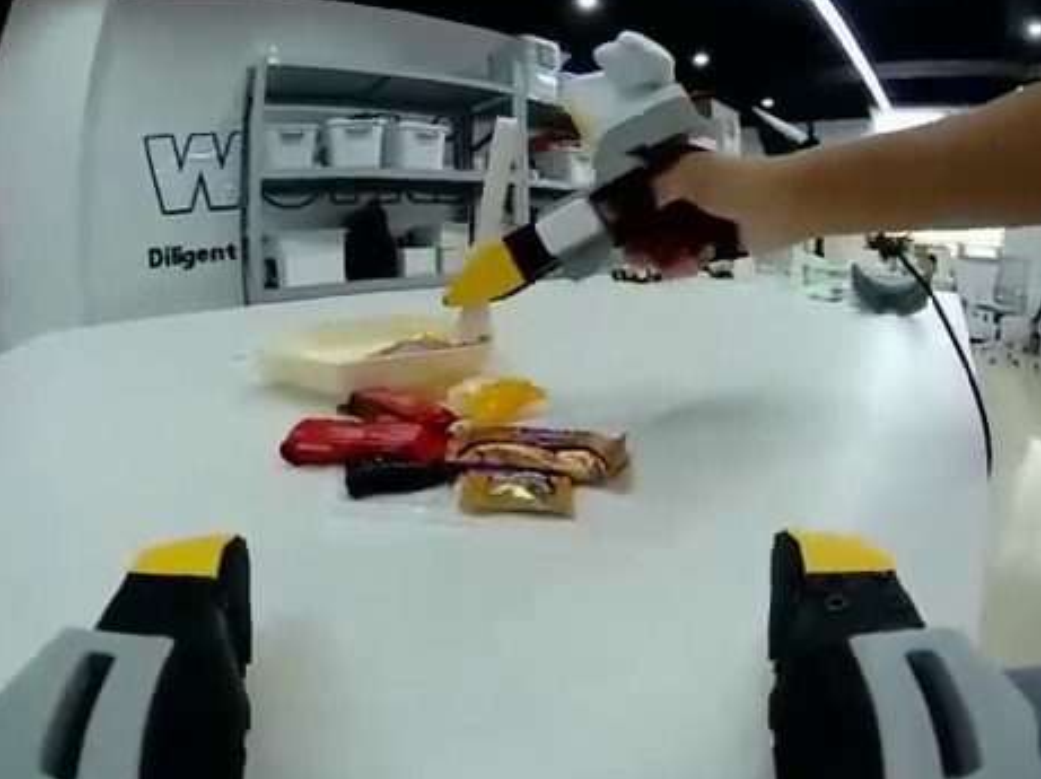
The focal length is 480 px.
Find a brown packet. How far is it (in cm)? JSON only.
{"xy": [486, 491], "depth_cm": 18.7}
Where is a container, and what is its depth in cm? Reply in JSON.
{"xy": [351, 138], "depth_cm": 211.1}
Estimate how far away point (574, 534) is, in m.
0.167
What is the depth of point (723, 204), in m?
0.249
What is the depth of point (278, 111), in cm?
229.5
